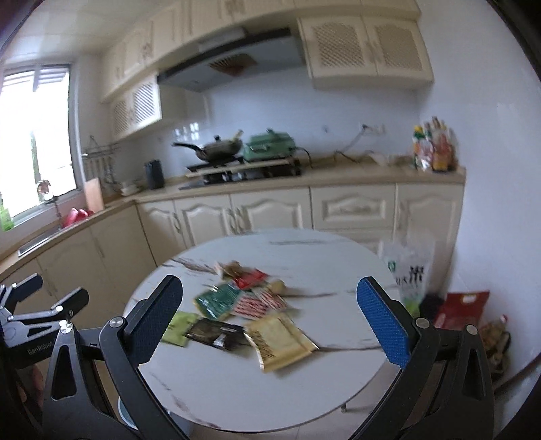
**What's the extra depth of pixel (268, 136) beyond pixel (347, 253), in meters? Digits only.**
0.60

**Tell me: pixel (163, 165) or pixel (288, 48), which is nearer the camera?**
pixel (288, 48)

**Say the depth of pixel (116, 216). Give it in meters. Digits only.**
1.21

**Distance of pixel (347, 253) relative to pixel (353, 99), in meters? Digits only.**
1.29

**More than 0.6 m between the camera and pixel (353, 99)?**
Yep.

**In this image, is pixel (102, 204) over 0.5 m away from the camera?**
Yep.

